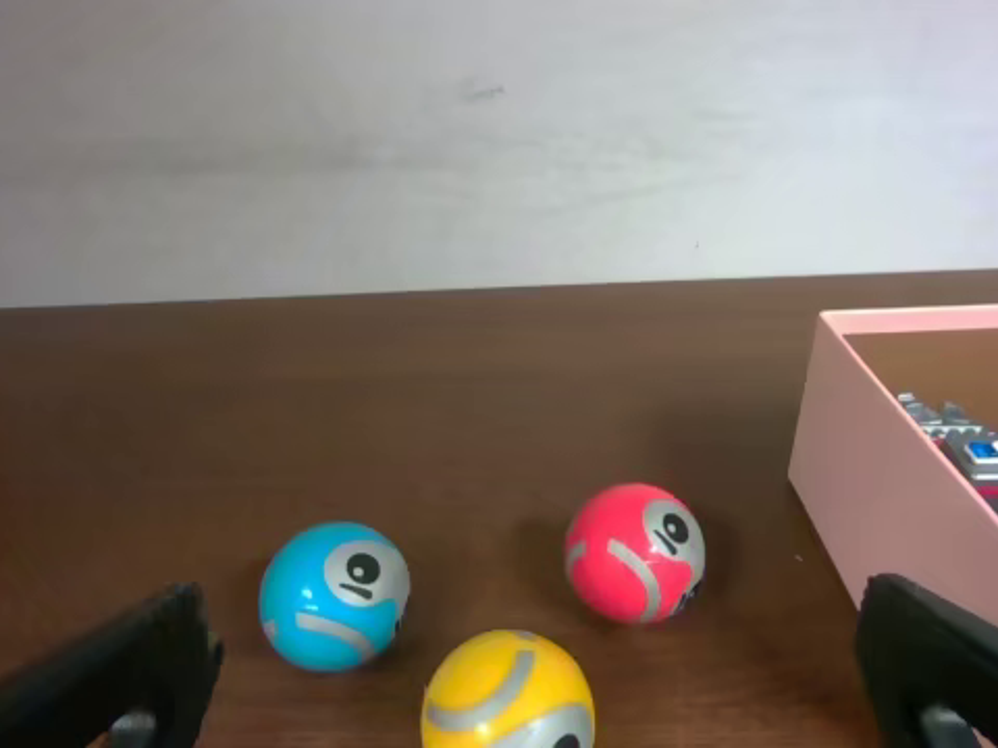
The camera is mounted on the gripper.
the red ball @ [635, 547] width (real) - 6 cm.
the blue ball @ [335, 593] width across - 6 cm.
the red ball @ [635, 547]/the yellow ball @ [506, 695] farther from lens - The red ball.
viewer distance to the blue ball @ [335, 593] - 25 cm.
